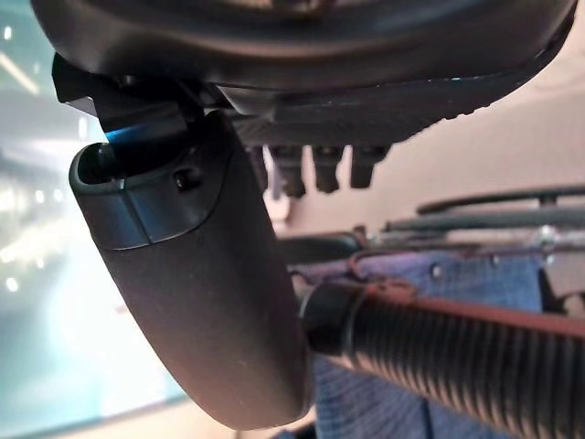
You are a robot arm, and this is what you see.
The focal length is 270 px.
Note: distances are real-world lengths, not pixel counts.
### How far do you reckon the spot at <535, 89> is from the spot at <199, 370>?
0.851 meters

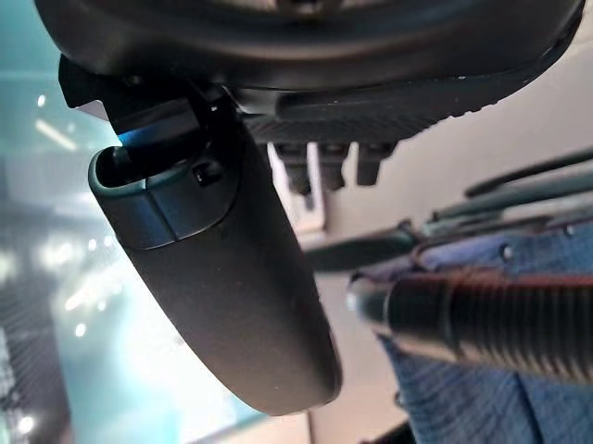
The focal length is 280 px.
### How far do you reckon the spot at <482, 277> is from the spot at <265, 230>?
0.103 meters

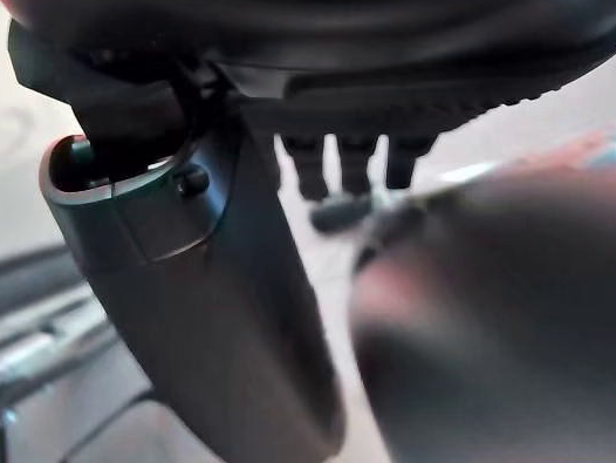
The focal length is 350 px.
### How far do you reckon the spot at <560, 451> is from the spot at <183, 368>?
0.083 meters

